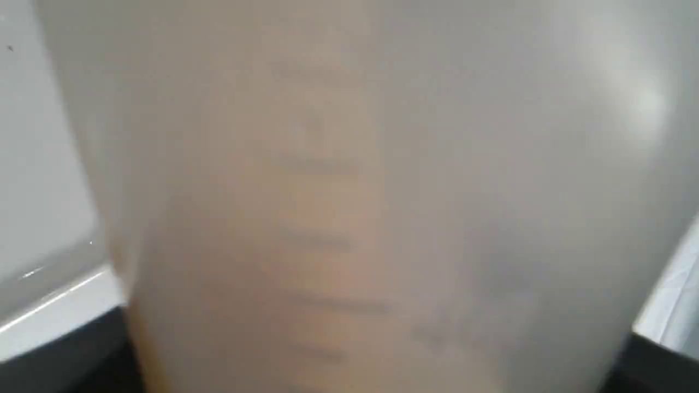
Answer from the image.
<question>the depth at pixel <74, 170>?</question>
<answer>about 0.275 metres</answer>
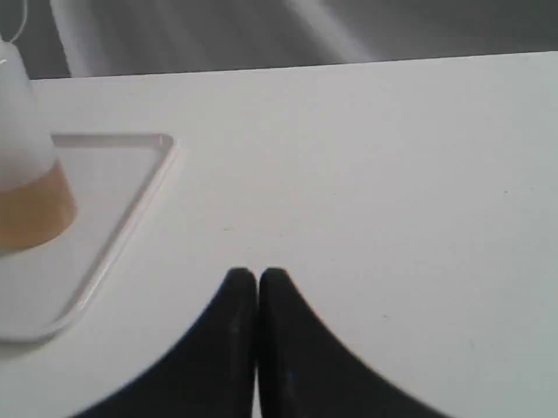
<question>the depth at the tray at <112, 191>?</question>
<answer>about 0.468 metres</answer>
